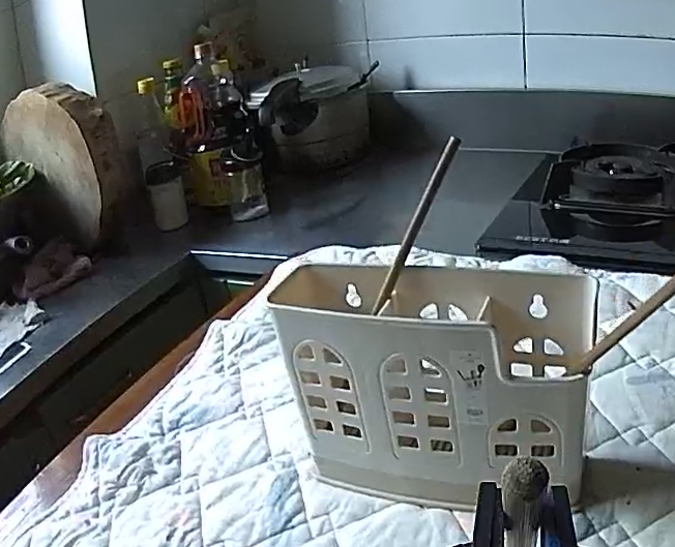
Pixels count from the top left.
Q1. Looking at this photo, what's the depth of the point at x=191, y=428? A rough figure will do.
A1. around 54 cm

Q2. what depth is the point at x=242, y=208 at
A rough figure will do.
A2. around 106 cm

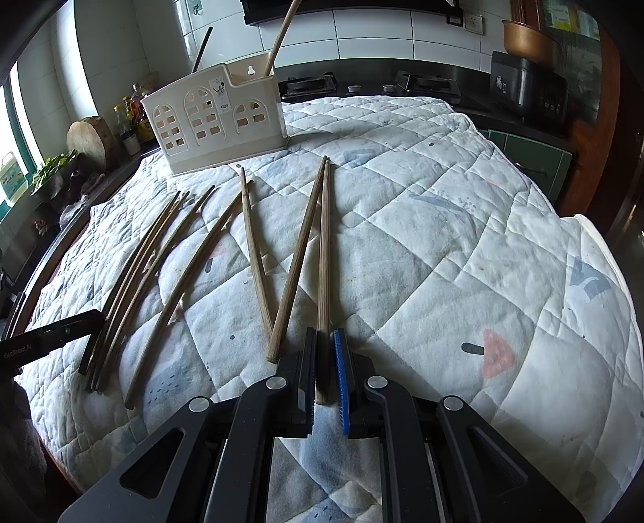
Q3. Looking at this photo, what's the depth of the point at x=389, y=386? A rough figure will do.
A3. around 7 cm

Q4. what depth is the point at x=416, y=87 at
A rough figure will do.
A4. around 62 cm

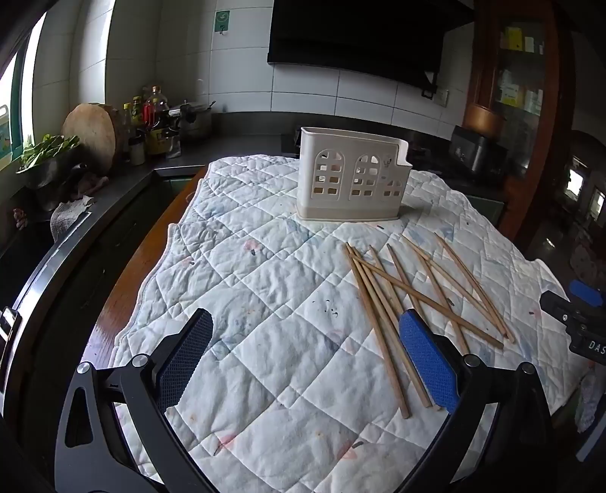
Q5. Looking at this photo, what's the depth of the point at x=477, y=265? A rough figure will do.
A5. around 33 cm

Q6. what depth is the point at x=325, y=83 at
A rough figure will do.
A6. around 98 cm

